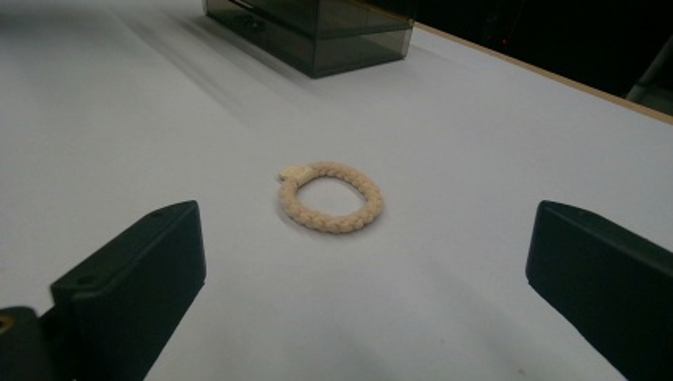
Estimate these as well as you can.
Question: The surface at (x=240, y=234) or the surface at (x=261, y=121), which one's closer?
Answer: The surface at (x=240, y=234).

Question: From where this photo was taken, how far away is the surface at (x=151, y=297)? Roughly is fine.
Answer: 6 cm.

Question: What's the camera depth reading for the surface at (x=237, y=40)? Roughly is fine.
Answer: 38 cm.

